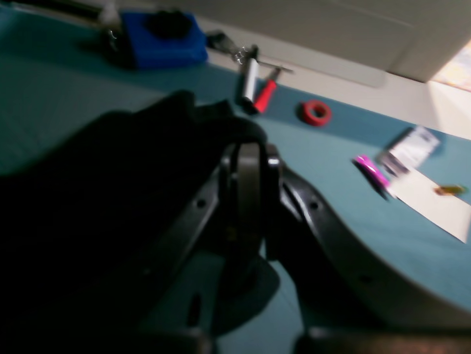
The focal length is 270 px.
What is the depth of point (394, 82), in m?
0.63
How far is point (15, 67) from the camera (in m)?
0.37
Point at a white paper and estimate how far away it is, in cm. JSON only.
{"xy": [445, 209], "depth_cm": 46.4}
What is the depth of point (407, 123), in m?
0.56
